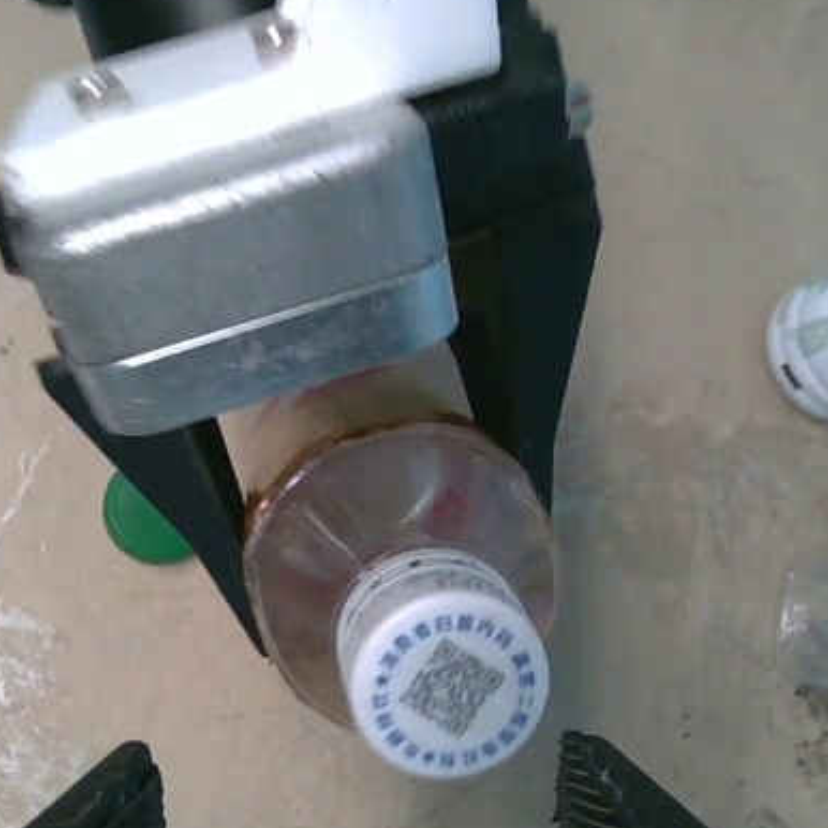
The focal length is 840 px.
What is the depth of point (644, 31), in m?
0.398
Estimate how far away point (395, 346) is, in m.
0.089
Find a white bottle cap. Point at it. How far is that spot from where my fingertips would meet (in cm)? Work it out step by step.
Where the fingertips would meet: pixel (360, 781), depth: about 9.6 cm
White bottle cap: pixel (440, 648), depth: about 11.7 cm
Forward = object depth - fingertip depth = 11.7 - 9.6 = 2.1 cm
Right of the fingertips: about 1.1 cm
Down from the fingertips: about -1.1 cm
Distance = sqrt(forward^2 + right^2 + down^2) = sqrt(2.1^2 + 1.1^2 + (-1.1)^2) = 2.6 cm
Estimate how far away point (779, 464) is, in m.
0.377
